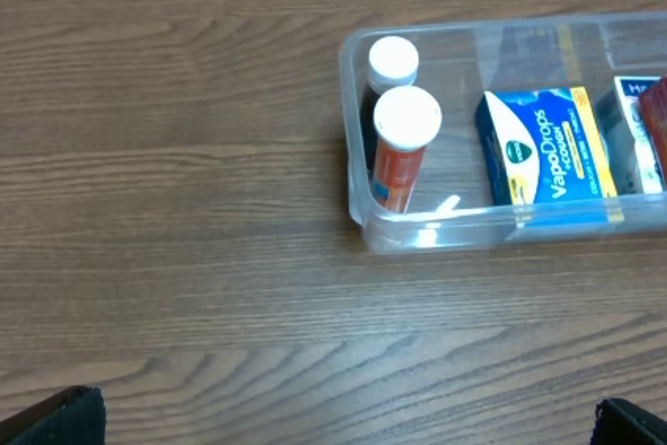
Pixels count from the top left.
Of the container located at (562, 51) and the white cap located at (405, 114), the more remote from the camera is the container.
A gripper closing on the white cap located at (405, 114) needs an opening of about 1.4 in.
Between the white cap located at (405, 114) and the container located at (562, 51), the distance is 6.8 in.
